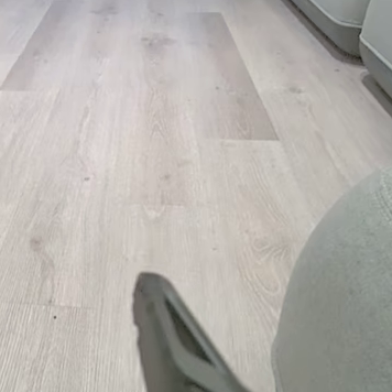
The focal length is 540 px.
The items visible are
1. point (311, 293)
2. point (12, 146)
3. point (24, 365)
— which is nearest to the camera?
point (311, 293)

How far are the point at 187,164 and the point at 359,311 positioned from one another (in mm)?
850

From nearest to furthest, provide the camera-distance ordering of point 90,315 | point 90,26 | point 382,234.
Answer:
point 382,234 < point 90,315 < point 90,26

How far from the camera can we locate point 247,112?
1560 millimetres

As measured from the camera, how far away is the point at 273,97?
166.7 centimetres

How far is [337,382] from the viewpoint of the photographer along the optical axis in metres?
0.473

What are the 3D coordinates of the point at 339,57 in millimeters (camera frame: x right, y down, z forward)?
(432, -436, 1978)

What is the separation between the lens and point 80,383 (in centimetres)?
72.1

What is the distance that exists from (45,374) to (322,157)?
2.779 ft

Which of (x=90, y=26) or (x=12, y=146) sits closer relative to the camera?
(x=12, y=146)

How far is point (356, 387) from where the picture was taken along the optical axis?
445mm

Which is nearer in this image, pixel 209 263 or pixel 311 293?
pixel 311 293

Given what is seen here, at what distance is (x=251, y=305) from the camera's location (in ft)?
2.967

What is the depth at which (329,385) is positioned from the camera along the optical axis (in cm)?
48.4

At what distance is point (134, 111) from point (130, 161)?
291 millimetres

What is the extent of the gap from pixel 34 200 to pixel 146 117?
0.501 m

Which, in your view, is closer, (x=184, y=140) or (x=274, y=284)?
(x=274, y=284)

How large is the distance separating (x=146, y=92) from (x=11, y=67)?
1.678ft

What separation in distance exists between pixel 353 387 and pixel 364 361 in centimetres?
2.3

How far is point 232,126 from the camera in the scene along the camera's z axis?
1478 mm

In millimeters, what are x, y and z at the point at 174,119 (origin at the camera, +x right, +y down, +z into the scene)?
(-58, -197, 1500)

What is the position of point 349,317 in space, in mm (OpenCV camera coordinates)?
(111, 94, 476)

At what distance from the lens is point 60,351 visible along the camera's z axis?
30.06 inches
